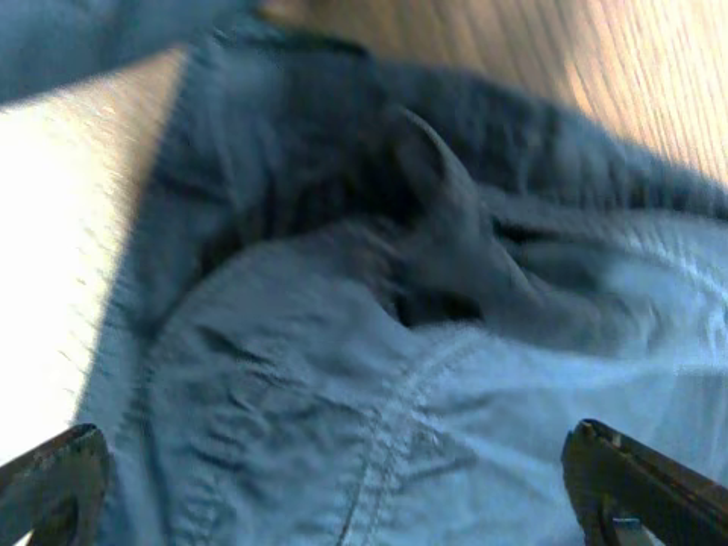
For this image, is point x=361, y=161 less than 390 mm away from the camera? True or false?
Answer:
True.
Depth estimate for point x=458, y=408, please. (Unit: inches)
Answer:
About 9.0 in.
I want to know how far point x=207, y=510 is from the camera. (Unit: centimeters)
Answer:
About 18.7 cm.
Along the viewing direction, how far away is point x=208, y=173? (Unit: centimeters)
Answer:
About 16.1 cm.
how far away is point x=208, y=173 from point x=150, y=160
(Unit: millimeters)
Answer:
About 18 mm.
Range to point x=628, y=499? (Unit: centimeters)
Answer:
About 7.9 cm.
